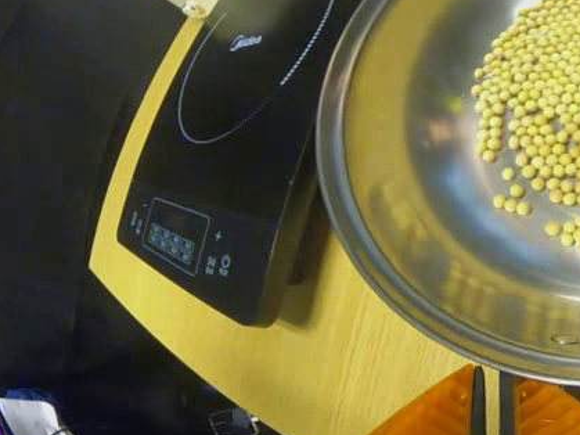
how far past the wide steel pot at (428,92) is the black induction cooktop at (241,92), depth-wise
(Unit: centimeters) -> Approximately 12.5cm.
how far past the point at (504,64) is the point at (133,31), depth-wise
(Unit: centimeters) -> Approximately 65.9cm.
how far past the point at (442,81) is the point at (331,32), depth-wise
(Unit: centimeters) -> Approximately 6.7cm.
